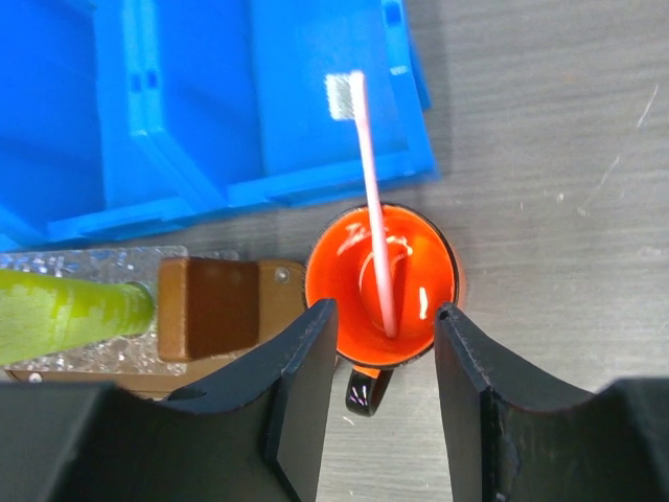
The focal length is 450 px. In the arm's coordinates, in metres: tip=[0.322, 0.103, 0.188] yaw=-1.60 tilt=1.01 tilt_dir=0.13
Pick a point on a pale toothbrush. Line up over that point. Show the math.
Pale toothbrush: at (369, 188)
Where the gripper would land: (446, 311)
Offset right in the image ≈ -0.026 m
Offset up in the image ≈ 0.062 m
Image right, in the arm's axes = (cos(yaw), sin(yaw)) = (cos(-1.60), sin(-1.60)) = (-0.029, -1.000)
Image up, in the arm's axes = (-sin(yaw), cos(yaw)) = (1.000, -0.029)
Move = offset right × image right + offset up × image up = -0.026 × (-0.029, -1.000) + 0.062 × (1.000, -0.029) = (0.063, 0.024) m
Goal = tip + move = (0.322, 0.103) + (0.063, 0.024) = (0.385, 0.127) m
Distance to move = √(0.063² + 0.024²) = 0.067 m
Lined up already (within 0.02 m)? 0.067 ≥ 0.02, so no
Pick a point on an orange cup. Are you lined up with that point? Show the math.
Orange cup: at (336, 277)
Where the gripper would land: (446, 311)
Offset right in the image ≈ -0.058 m
Offset up in the image ≈ 0.020 m
Image right, in the arm's axes = (cos(yaw), sin(yaw)) = (cos(-1.60), sin(-1.60)) = (-0.029, -1.000)
Image up, in the arm's axes = (-sin(yaw), cos(yaw)) = (1.000, -0.029)
Move = offset right × image right + offset up × image up = -0.058 × (-0.029, -1.000) + 0.020 × (1.000, -0.029) = (0.022, 0.057) m
Goal = tip + move = (0.322, 0.103) + (0.022, 0.057) = (0.344, 0.160) m
Distance to move = √(0.022² + 0.057²) = 0.061 m
Lined up (within 0.02 m)? 0.061 ≥ 0.02, so no
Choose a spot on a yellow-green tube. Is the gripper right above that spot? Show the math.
Yellow-green tube: at (48, 314)
Where the gripper would land: (446, 311)
Offset right in the image ≈ -0.168 m
Offset up in the image ≈ -0.002 m
Image right, in the arm's axes = (cos(yaw), sin(yaw)) = (cos(-1.60), sin(-1.60)) = (-0.029, -1.000)
Image up, in the arm's axes = (-sin(yaw), cos(yaw)) = (1.000, -0.029)
Move = offset right × image right + offset up × image up = -0.168 × (-0.029, -1.000) + (-0.002) × (1.000, -0.029) = (0.003, 0.168) m
Goal = tip + move = (0.322, 0.103) + (0.003, 0.168) = (0.325, 0.271) m
Distance to move = √(0.003² + 0.168²) = 0.168 m
Lined up (within 0.02 m)? 0.168 ≥ 0.02, so no
